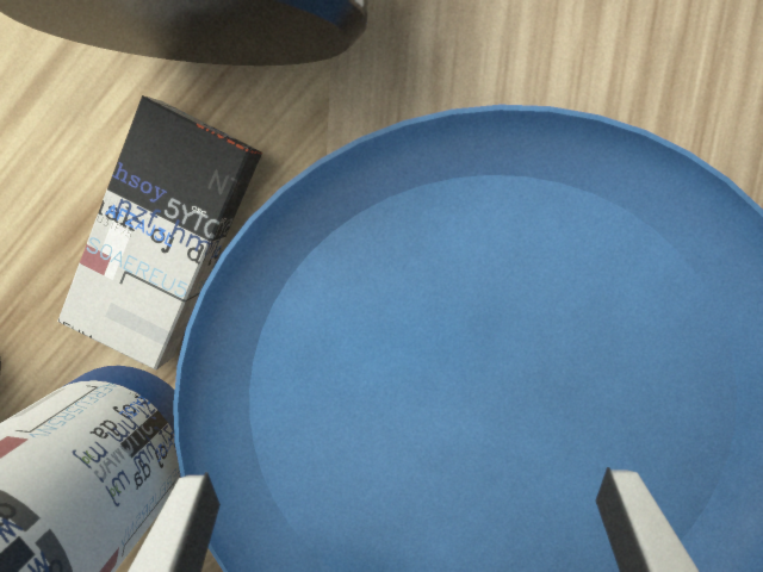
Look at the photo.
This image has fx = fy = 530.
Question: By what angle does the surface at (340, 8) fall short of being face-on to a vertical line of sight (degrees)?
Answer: 77

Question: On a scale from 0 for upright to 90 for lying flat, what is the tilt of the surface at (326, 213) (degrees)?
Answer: 53

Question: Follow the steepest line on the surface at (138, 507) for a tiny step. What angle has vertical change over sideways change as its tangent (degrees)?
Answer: 90

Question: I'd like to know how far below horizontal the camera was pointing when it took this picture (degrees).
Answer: 77

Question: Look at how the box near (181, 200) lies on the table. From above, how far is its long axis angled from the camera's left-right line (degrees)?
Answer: 63

